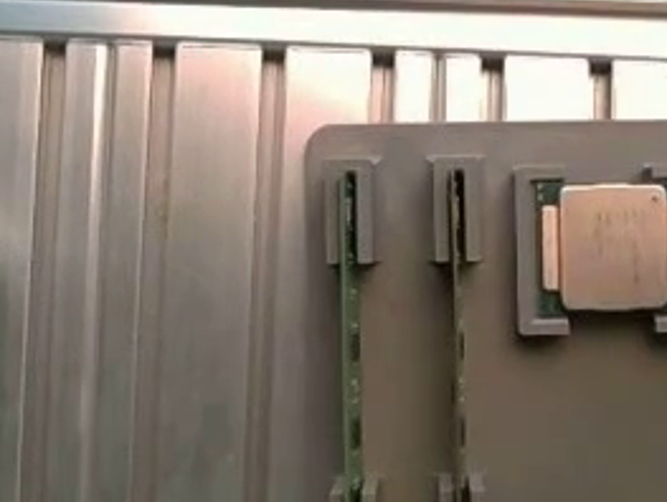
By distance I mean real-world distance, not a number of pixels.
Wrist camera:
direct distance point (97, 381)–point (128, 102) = 10 cm.
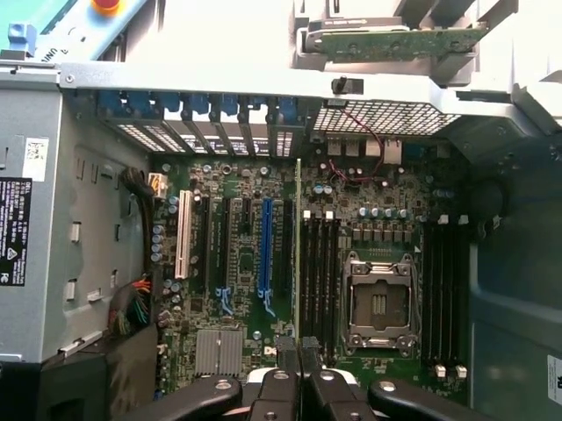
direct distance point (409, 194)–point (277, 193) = 14 cm.
